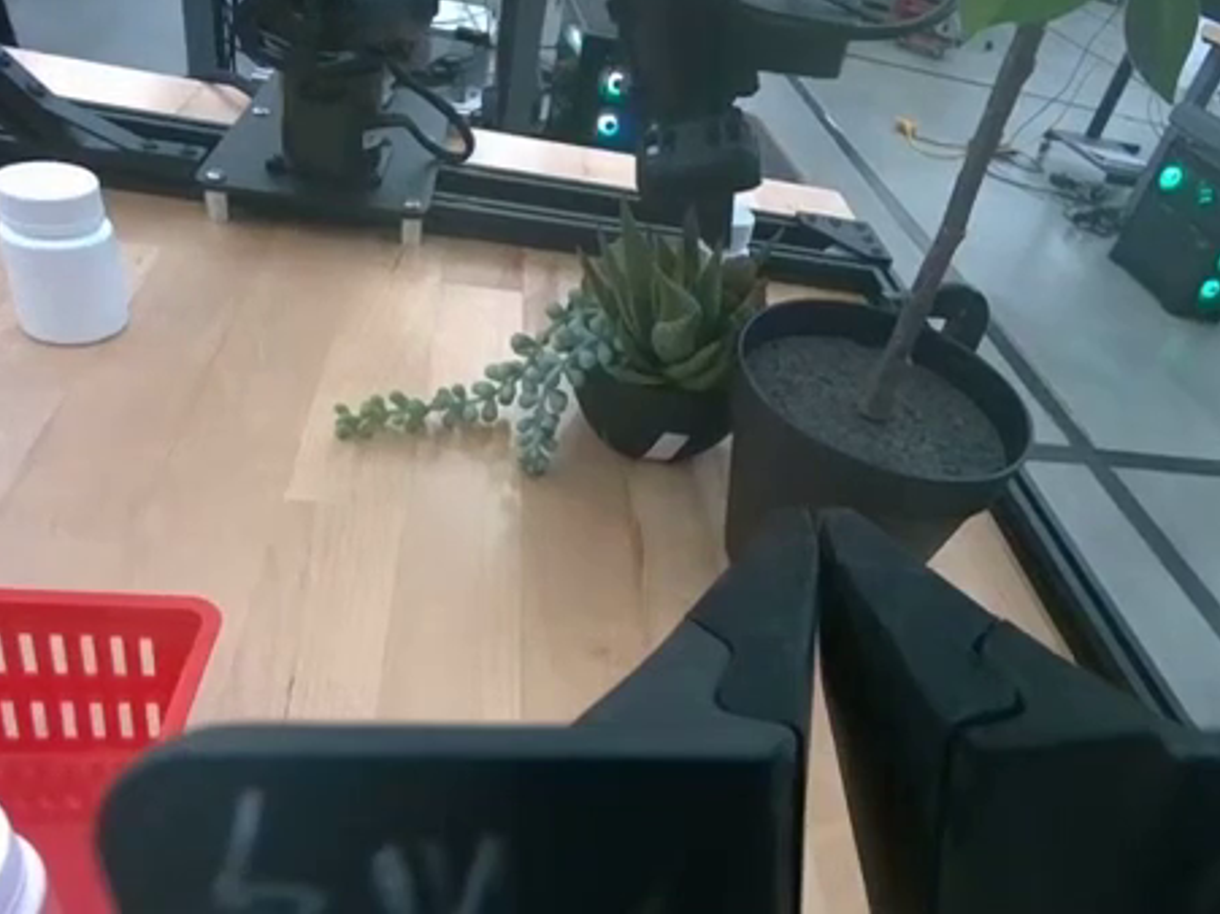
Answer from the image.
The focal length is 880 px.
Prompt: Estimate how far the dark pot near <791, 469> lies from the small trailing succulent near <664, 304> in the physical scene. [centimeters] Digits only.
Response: 9.2

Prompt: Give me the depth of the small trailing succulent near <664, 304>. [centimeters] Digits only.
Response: 36.1

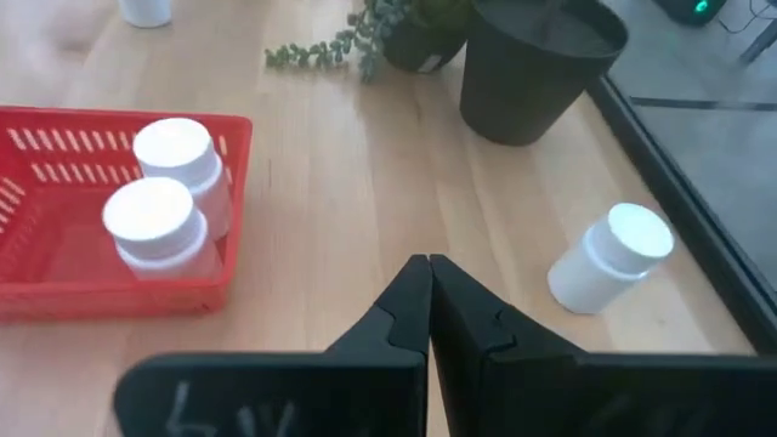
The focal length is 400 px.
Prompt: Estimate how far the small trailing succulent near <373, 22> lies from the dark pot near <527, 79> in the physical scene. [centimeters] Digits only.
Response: 14.9

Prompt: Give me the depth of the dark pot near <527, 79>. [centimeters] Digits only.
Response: 28.3

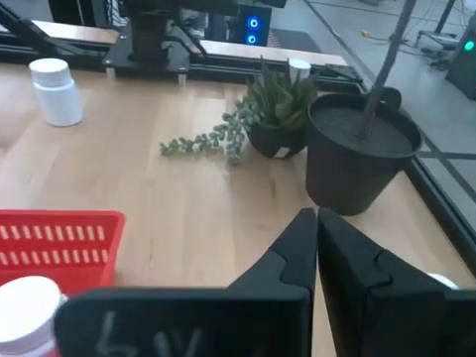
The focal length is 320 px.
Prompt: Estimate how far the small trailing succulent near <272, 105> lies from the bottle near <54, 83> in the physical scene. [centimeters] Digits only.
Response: 25.0

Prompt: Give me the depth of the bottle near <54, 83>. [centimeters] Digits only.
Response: 36.3

